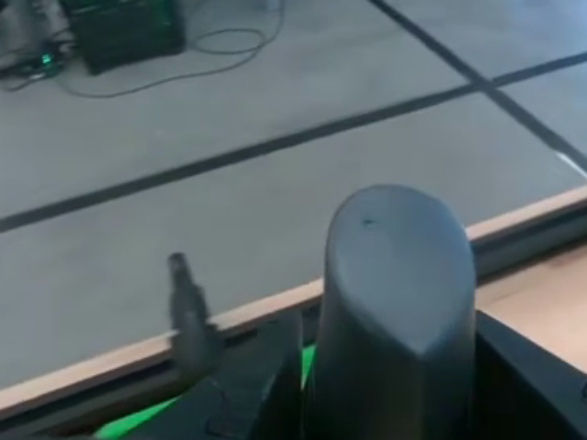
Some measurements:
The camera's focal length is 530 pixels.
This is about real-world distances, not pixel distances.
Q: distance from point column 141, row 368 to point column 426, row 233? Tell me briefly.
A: The distance is about 22 centimeters.
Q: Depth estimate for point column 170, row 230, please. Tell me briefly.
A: Maybe 170 centimeters.
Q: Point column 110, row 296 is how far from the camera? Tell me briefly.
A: 152 centimeters.
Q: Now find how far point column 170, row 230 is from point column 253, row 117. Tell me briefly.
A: That's roughly 66 centimeters.
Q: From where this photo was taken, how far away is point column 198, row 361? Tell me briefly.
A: 25 centimeters or so.
